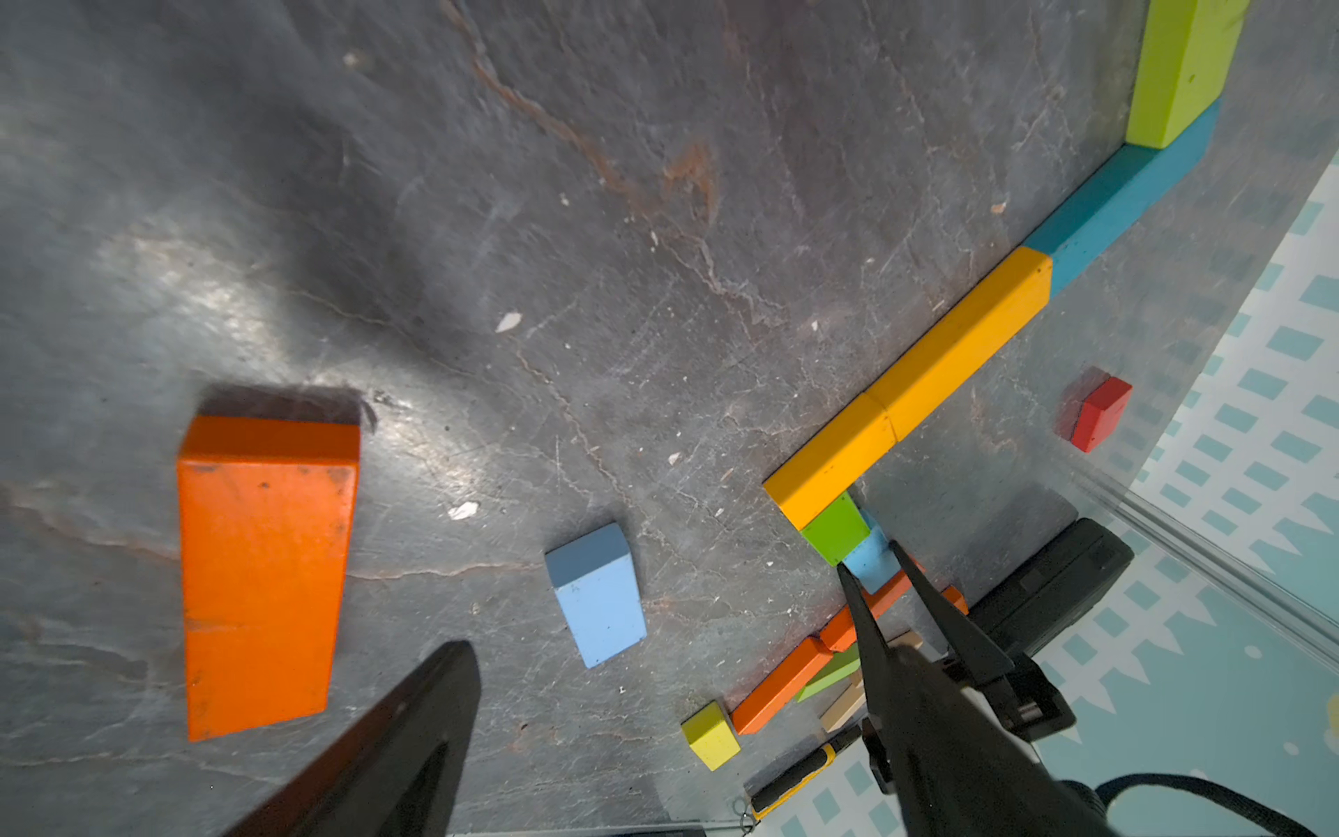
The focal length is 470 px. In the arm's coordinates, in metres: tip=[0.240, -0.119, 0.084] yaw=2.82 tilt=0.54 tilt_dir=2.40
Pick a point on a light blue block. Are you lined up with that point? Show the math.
Light blue block: at (593, 573)
Where the gripper would land: (563, 443)
Error right in the image ≈ -0.001 m
Error up in the image ≈ -0.045 m
Image right, in the arm's axes = (cos(yaw), sin(yaw)) = (cos(2.82), sin(2.82)) = (-0.949, 0.316)
Image up, in the arm's axes = (-sin(yaw), cos(yaw)) = (-0.316, -0.949)
Move = error right × image right + error up × image up = -0.001 × (-0.949, 0.316) + (-0.045) × (-0.316, -0.949) = (0.015, 0.042) m
Goal = tip + move = (0.240, -0.119) + (0.015, 0.042) = (0.255, -0.077) m
Distance to move = √(0.015² + 0.042²) = 0.045 m
Lined up (within 0.02 m)? 0.045 ≥ 0.02, so no
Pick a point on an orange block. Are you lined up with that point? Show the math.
Orange block: at (267, 478)
Where the gripper would land: (563, 443)
Error right in the image ≈ -0.062 m
Error up in the image ≈ 0.029 m, ignoring height (the point only appears below the landing spot because of the viewpoint)
Image right, in the arm's axes = (cos(yaw), sin(yaw)) = (cos(2.82), sin(2.82)) = (-0.949, 0.316)
Image up, in the arm's axes = (-sin(yaw), cos(yaw)) = (-0.316, -0.949)
Move = error right × image right + error up × image up = -0.062 × (-0.949, 0.316) + 0.029 × (-0.316, -0.949) = (0.050, -0.047) m
Goal = tip + move = (0.240, -0.119) + (0.050, -0.047) = (0.290, -0.166) m
Distance to move = √(0.050² + (-0.047)²) = 0.069 m
Lined up (within 0.02 m)? 0.069 ≥ 0.02, so no
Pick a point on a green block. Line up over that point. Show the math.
Green block: at (839, 530)
Where the gripper would land: (563, 443)
Error right in the image ≈ 0.124 m
Error up in the image ≈ -0.098 m
Image right, in the arm's axes = (cos(yaw), sin(yaw)) = (cos(2.82), sin(2.82)) = (-0.949, 0.316)
Image up, in the arm's axes = (-sin(yaw), cos(yaw)) = (-0.316, -0.949)
Move = error right × image right + error up × image up = 0.124 × (-0.949, 0.316) + (-0.098) × (-0.316, -0.949) = (-0.087, 0.132) m
Goal = tip + move = (0.240, -0.119) + (-0.087, 0.132) = (0.153, 0.013) m
Distance to move = √((-0.087)² + 0.132²) = 0.158 m
Lined up to begin with (within 0.02 m)? 0.158 ≥ 0.02, so no
